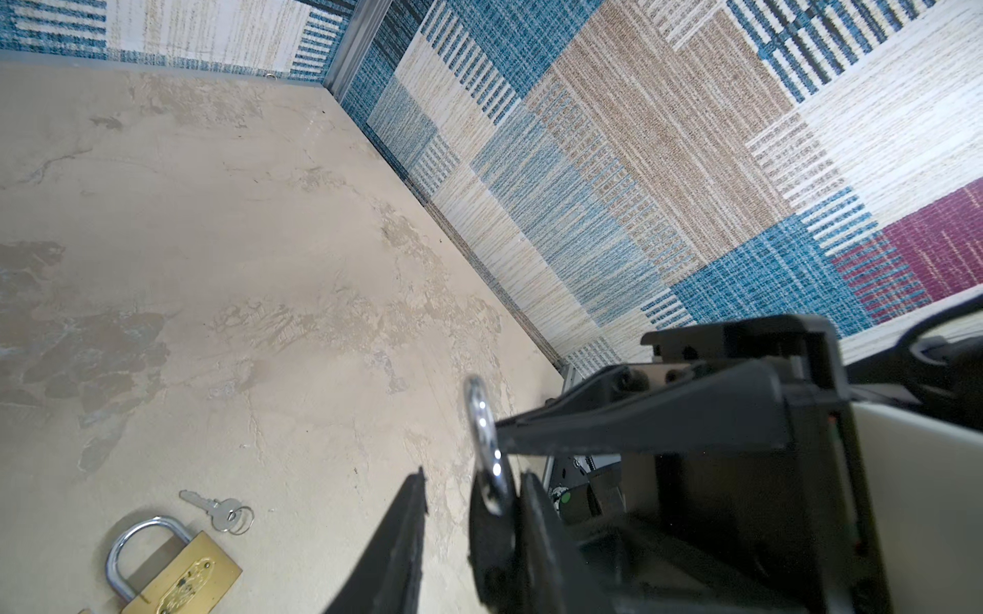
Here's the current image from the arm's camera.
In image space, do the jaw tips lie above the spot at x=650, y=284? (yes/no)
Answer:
no
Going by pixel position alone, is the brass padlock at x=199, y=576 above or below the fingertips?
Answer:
below
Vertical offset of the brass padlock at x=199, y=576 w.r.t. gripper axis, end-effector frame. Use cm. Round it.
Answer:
down 17 cm
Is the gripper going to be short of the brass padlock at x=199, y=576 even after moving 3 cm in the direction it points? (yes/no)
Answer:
yes
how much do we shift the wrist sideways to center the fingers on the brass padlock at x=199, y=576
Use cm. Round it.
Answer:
left 17 cm
